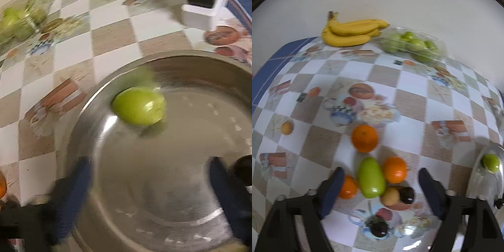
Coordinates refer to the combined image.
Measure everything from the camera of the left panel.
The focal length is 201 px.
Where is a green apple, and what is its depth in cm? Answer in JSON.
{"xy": [139, 105], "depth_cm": 18.9}
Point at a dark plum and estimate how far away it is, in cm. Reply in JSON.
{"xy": [249, 169], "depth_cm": 15.2}
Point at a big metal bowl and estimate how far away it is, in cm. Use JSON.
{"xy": [181, 155], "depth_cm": 19.2}
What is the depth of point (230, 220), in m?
0.072
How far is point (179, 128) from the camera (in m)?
0.204
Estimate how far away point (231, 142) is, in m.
0.187
